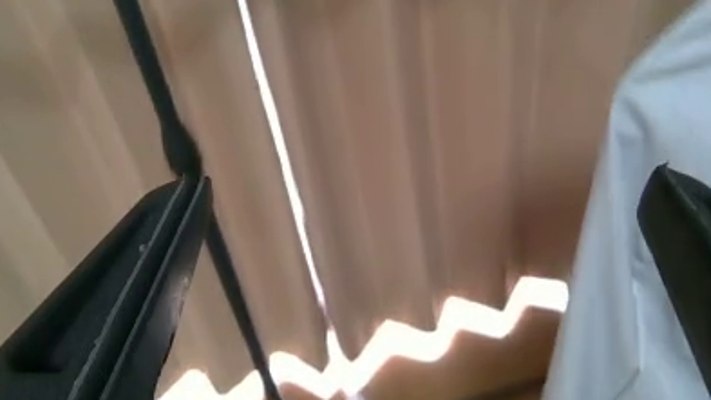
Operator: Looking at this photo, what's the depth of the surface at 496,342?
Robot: 128.8 centimetres
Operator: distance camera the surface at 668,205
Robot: 12.7 centimetres
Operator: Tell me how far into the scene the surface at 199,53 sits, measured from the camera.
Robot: 84.2 centimetres
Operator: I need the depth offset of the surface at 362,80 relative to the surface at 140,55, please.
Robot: 37.9 centimetres
